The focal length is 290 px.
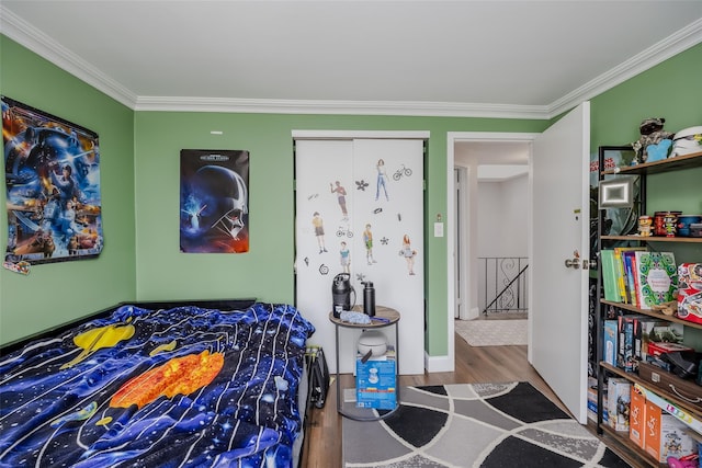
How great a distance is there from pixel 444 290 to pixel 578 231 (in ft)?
3.82

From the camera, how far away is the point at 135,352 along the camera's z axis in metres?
1.69

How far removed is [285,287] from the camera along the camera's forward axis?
270 centimetres

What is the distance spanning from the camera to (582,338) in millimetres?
1990

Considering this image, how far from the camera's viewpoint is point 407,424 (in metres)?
2.01

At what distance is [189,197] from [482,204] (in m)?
6.19

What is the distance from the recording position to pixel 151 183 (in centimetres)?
258

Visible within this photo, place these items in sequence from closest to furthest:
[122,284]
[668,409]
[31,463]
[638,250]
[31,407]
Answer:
[31,463] → [31,407] → [668,409] → [638,250] → [122,284]

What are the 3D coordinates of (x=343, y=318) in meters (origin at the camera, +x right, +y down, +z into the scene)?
(-0.05, 0.61, 2.12)

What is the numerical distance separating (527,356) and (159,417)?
3.28 m

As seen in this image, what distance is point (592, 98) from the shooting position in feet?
7.75

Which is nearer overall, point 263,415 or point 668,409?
point 263,415

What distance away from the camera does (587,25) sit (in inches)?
65.4

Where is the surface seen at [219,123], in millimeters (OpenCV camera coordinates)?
(-1165, -985, 2619)

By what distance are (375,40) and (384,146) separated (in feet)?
3.42

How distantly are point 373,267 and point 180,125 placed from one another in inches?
84.2

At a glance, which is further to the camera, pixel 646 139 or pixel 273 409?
pixel 646 139

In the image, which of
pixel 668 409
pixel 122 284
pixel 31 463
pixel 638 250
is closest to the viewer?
pixel 31 463

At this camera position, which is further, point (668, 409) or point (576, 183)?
point (576, 183)

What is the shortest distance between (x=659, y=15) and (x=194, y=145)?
323cm

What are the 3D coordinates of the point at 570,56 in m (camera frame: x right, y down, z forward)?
(1.47, -1.18, 1.96)

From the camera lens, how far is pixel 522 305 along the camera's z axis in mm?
6328

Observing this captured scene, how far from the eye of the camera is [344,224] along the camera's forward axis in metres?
2.76
